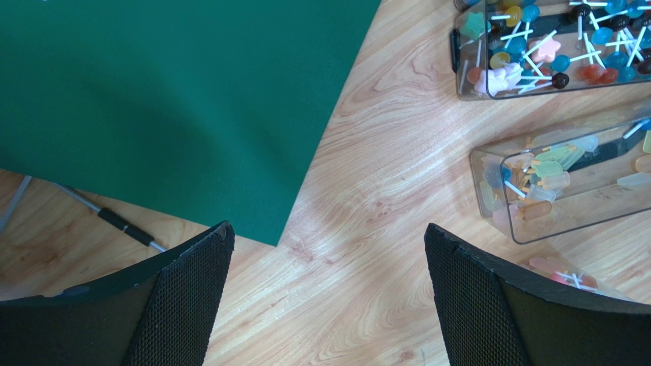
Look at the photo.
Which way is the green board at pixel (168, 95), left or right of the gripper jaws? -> left
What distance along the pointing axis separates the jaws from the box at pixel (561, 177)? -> 130 millimetres
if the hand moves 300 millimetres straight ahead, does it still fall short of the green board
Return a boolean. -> false
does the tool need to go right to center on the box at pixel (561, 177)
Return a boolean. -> true
